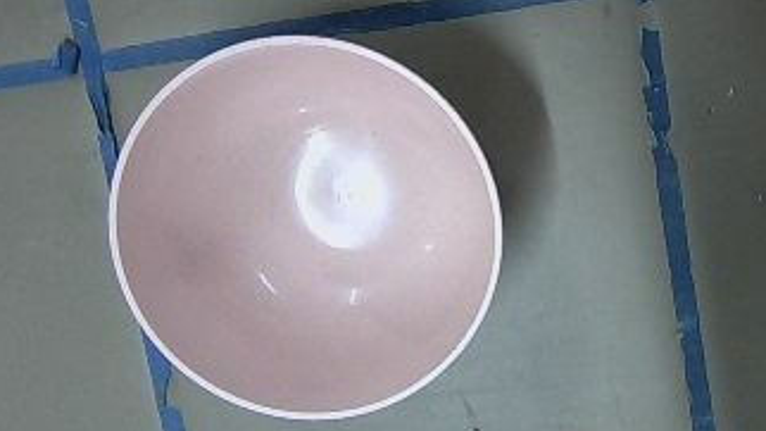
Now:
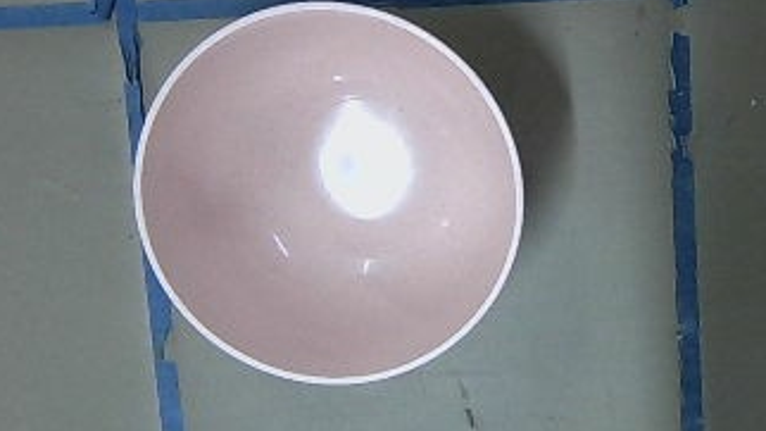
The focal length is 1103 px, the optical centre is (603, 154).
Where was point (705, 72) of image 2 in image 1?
[678, 65]
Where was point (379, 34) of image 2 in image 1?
[340, 63]
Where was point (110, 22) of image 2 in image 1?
[77, 76]
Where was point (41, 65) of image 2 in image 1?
[13, 126]
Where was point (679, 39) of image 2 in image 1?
[648, 34]
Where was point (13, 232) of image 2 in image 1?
[4, 294]
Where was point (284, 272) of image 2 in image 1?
[274, 309]
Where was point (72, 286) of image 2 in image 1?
[69, 343]
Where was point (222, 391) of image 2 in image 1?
out of view
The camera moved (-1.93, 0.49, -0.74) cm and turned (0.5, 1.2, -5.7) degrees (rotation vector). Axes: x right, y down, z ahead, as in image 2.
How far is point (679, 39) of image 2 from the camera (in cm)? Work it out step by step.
Same point in image 1: (648, 34)
Lens distortion: small
Without the rotation = (648, 34) rotated by (-0.5, -1.2, 5.7) degrees = (636, 48)
Parallax in x = 636 - 679 = -43 px
Pixels from centre = 636 - 603 = 33 px
Depth = (focal length * move right - pixels from centre * move ahead) / parallax = (1103 * (-1.93) - 33 * (-0.74)) / (-43) = (-2128.79 - (-24.42)) / (-43) = -2104.37 / (-43) = 48.9 cm
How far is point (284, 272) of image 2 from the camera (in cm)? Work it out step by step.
Same point in image 1: (274, 309)
Lens distortion: small
Without the rotation = (274, 309) rotated by (-0.5, -1.2, 5.7) degrees = (234, 285)
Parallax in x = 234 - 284 = -50 px
Pixels from centre = 234 - 603 = -369 px
Depth = (focal length * move right - pixels from centre * move ahead) / parallax = (1103 * (-1.93) - (-369) * (-0.74)) / (-50) = (-2128.79 - 273.06) / (-50) = -2401.85 / (-50) = 48.0 cm
